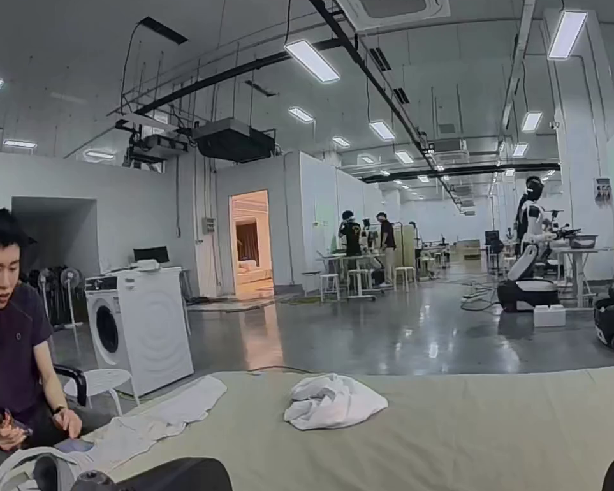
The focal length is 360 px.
camera range to pixel <554, 357> ... 2.00 m
lens-to-pixel <391, 419> distance ... 0.72 m
pixel <577, 104> depth estimate ... 4.57 m
pixel <606, 378> compared to pixel <530, 83>, nearer ... Pixel <606, 378>
camera range to pixel <285, 363> ... 3.00 m
distance from pixel <391, 419> to pixel <577, 104> ... 6.36 m
Euclidean pixel <158, 196>–pixel <606, 378> ... 8.09 m
distance between pixel <554, 357> and pixel <285, 363> ... 2.16 m
